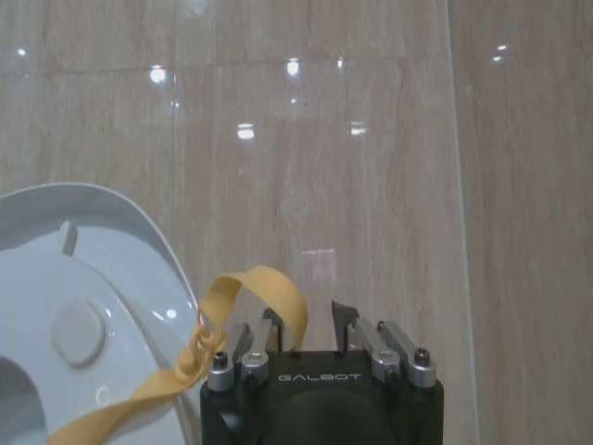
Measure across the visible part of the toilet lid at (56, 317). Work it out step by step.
Physical size ≈ 12.1 cm
Opposite edges: (16, 249), (108, 404)
Size in pixels = √((108 - 16)² + (404 - 249)²) = 180 px
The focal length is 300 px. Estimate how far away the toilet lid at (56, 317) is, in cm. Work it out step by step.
Depth = focal length · physical size / size in pixels = 300 · 12.1 / 180 = 20.2 cm
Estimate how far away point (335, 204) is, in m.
0.472
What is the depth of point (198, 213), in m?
0.480
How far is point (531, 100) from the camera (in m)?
0.357
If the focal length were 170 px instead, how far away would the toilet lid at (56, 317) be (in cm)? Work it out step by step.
Depth = focal length · physical size / size in pixels = 170 · 12.1 / 180 = 11.4 cm
